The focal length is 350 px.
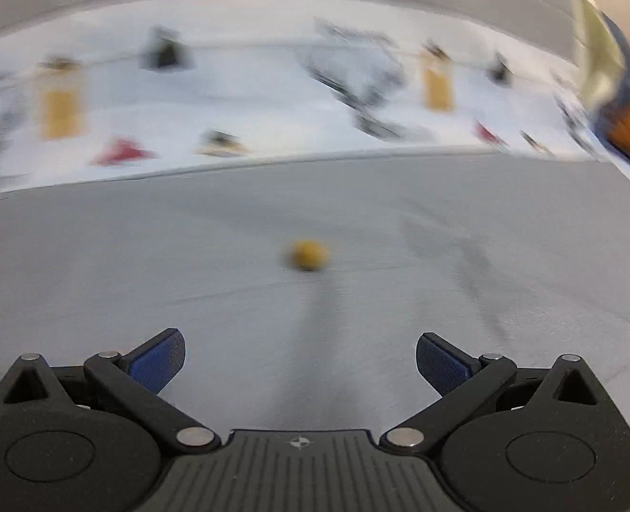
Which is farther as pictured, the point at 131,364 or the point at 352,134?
the point at 352,134

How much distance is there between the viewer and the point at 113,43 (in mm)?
380

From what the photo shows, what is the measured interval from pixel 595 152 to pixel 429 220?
71.8cm

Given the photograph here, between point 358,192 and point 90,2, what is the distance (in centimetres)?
47.2

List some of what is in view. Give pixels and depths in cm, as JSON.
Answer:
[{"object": "small yellow fruit", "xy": [308, 255], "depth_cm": 29.8}]

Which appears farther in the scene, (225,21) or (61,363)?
(225,21)

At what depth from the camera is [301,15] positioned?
0.453 m

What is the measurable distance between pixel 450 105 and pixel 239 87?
14.86 inches

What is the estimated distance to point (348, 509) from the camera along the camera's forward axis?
0.042 m

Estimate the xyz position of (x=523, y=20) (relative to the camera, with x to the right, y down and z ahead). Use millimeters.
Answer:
(471, -518, 563)

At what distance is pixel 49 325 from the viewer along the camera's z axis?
0.219 metres

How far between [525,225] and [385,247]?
0.202 metres

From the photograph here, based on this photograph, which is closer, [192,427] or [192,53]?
[192,427]

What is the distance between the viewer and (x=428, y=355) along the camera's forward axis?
0.121m

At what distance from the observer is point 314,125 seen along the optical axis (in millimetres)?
505

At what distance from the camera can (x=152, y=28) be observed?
15.38 inches

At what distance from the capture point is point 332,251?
0.317 m

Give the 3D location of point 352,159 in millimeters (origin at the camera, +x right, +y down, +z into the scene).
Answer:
(50, -126, 456)
